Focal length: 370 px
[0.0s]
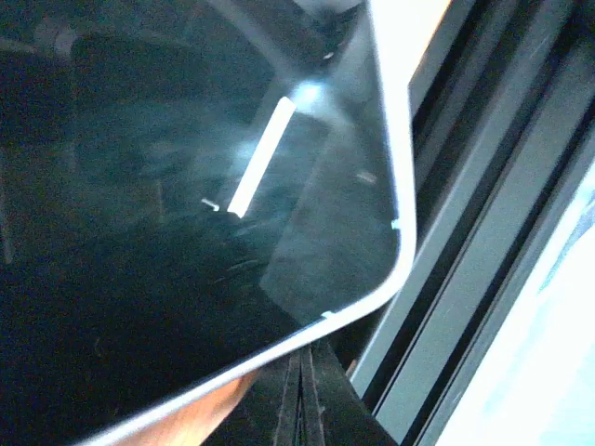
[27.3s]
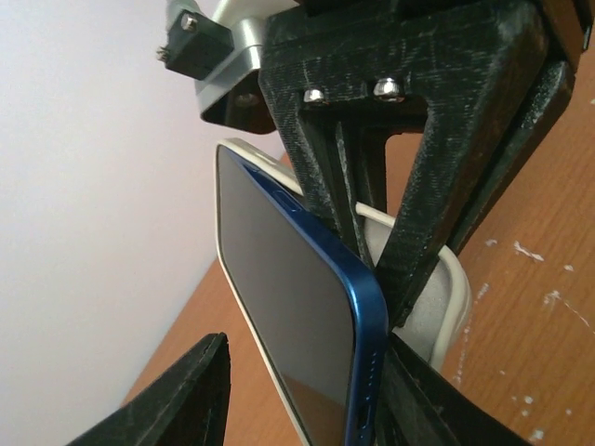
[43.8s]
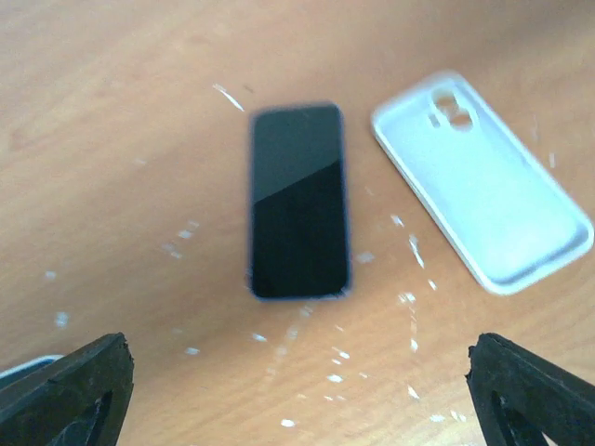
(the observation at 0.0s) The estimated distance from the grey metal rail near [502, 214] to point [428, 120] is 4.3 cm.
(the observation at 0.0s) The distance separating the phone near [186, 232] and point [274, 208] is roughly 2.3 cm.
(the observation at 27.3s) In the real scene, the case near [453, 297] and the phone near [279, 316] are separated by 6.0 cm, point to point.
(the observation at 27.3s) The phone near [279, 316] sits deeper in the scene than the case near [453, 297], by 4.0 cm.
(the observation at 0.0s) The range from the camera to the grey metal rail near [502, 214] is 11.4 cm.
